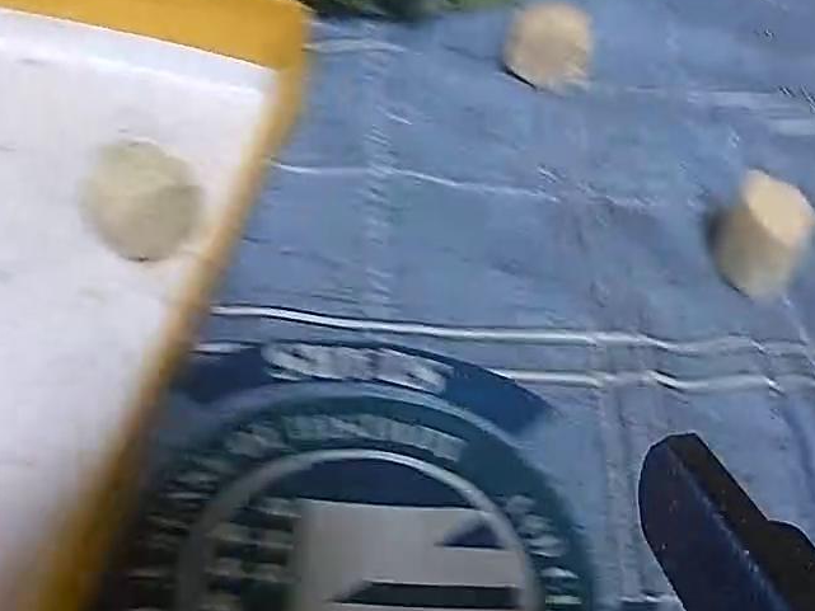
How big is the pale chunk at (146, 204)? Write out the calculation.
Actual size ~ 3.9 cm
Edge pixels: (86, 174), (198, 230)
Size in pixels = sqrt((198 - 86)**2 + (230 - 174)**2) = 125 px
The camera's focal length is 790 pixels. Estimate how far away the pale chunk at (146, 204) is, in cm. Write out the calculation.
Distance = focal length * actual size / size in pixels = 790 * 3.9 / 125 = 24.6 cm
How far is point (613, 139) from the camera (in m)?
0.306
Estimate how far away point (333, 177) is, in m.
0.284
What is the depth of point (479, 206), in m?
0.275
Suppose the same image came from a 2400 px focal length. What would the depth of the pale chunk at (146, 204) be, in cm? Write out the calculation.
Distance = focal length * actual size / size in pixels = 2400 * 3.9 / 125 = 74.9 cm
